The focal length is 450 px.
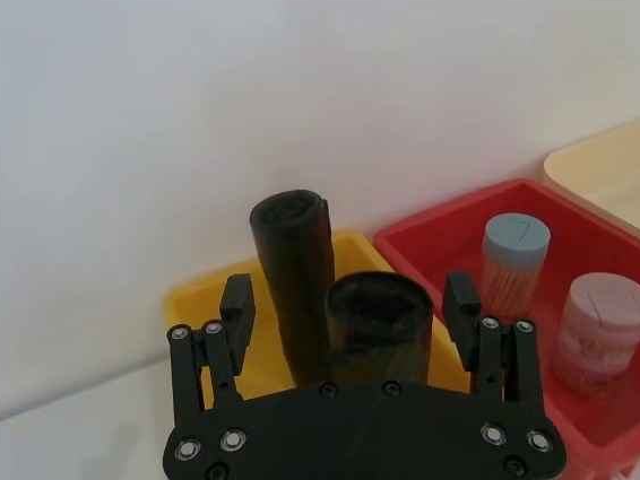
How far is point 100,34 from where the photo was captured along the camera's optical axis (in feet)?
0.851

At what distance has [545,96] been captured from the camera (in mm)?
436

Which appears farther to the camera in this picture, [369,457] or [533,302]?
[533,302]

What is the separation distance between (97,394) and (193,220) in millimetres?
173

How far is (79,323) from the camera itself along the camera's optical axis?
347mm

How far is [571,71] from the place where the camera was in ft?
1.421

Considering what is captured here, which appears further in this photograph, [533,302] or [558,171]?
[558,171]

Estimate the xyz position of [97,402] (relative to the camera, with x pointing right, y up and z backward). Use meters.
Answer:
(-0.182, -0.134, -0.366)

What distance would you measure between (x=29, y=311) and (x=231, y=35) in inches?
9.43

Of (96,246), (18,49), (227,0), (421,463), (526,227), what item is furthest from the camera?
(526,227)

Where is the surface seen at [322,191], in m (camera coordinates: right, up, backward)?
(0.003, 0.041, -0.378)

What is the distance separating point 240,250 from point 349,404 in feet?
0.903

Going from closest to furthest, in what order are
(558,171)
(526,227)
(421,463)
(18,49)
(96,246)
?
(421,463) → (18,49) → (96,246) → (526,227) → (558,171)

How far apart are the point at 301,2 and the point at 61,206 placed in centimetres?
20.7

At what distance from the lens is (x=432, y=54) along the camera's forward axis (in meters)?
0.361

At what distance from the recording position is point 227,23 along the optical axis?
11.25 inches

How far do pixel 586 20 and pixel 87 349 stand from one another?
1.744 feet

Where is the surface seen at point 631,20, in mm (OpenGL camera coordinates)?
(310, 218, -432)

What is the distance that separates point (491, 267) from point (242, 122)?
0.233 m

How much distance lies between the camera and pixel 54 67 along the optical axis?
0.846 ft

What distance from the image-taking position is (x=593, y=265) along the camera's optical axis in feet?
1.281

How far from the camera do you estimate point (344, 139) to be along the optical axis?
14.37 inches

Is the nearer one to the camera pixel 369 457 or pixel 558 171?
pixel 369 457
